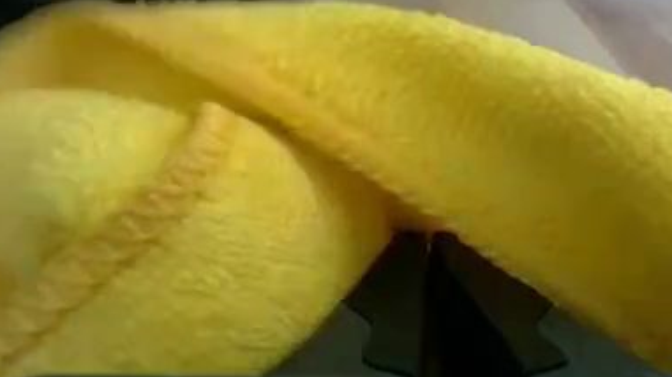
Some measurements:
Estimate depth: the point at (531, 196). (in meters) That's 0.084 m.
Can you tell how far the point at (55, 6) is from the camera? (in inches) Maybe 4.4 in.
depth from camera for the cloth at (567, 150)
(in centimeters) That's 8.2 cm.
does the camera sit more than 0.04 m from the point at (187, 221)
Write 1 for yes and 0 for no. 1
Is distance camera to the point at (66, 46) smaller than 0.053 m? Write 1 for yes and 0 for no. 0
